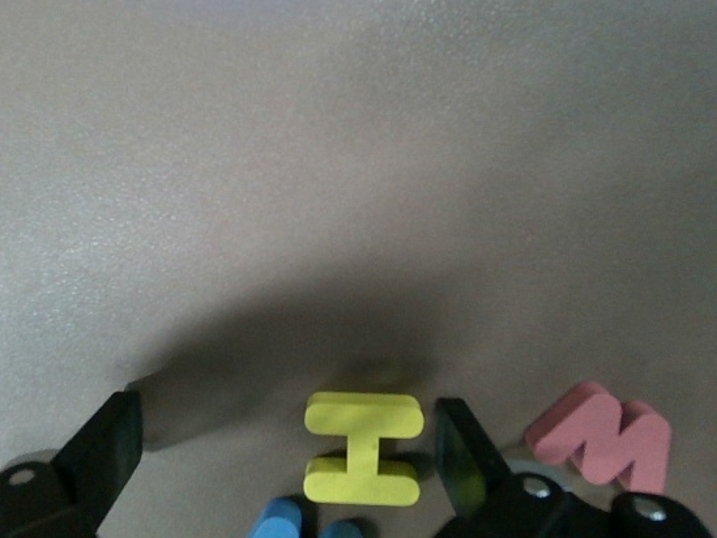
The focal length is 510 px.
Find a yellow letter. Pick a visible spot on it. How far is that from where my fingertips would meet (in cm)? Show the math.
Where the fingertips would meet: pixel (289, 421), depth ≈ 16.4 cm
Yellow letter: pixel (363, 464), depth ≈ 13.6 cm
Forward = object depth - fingertip depth = 13.6 - 16.4 = -2.8 cm
Right of the fingertips ≈ 2.2 cm
Down from the fingertips ≈ 0.1 cm
Total distance = √(forward² + right² + down²) = √((-2.8)² + 2.2² + 0.1²) = 3.6 cm
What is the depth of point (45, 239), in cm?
13.9
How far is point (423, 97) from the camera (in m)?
0.128
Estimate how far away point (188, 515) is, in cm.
15.0
